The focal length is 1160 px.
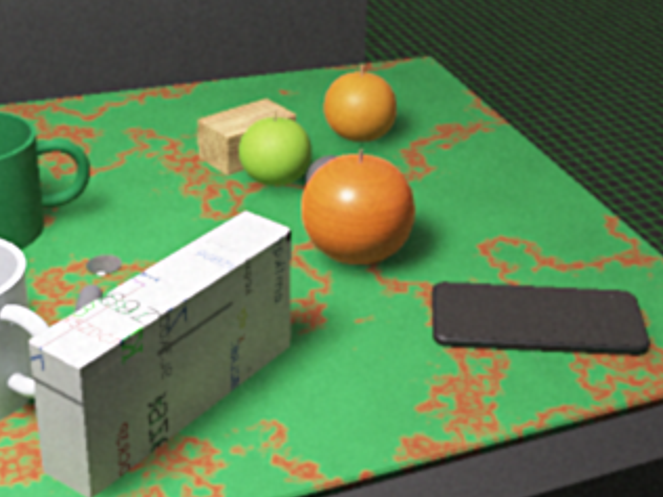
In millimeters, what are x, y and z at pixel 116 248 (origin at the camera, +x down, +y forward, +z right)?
(-1, 879, -159)

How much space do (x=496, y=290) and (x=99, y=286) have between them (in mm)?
280

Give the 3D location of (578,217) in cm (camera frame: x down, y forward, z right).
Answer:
(-2.5, 93.5, 20.2)

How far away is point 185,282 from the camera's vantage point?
0.678 meters

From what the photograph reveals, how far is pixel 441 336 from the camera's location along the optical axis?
0.777 metres

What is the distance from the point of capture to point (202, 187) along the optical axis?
0.962 meters

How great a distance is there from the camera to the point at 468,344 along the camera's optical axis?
77.6 cm

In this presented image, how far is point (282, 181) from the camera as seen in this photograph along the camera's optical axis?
94.8 cm

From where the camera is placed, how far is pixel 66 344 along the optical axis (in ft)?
2.050

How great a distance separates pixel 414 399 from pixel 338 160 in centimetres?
20.1

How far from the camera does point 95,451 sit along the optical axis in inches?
25.39

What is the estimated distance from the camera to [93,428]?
25.06 inches

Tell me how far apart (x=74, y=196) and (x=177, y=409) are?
26.4cm

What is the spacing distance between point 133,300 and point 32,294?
191 millimetres

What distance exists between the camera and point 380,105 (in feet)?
3.306

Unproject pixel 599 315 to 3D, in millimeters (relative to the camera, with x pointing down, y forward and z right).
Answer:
(47, 801, 186)
